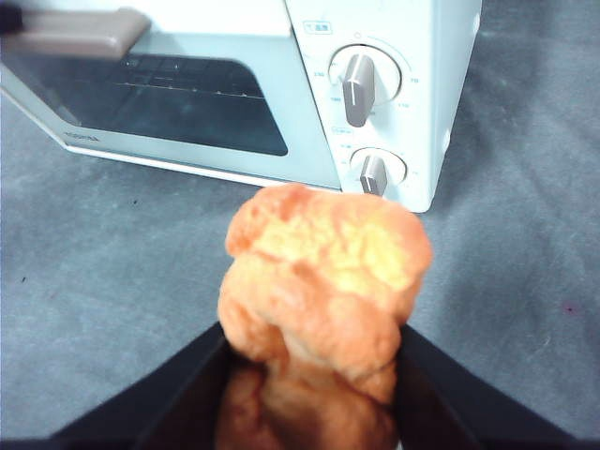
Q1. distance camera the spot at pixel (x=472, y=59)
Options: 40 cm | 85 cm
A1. 40 cm

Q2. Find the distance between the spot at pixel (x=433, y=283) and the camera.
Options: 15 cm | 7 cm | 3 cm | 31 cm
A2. 31 cm

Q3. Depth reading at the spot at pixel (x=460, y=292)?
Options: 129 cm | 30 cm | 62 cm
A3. 30 cm

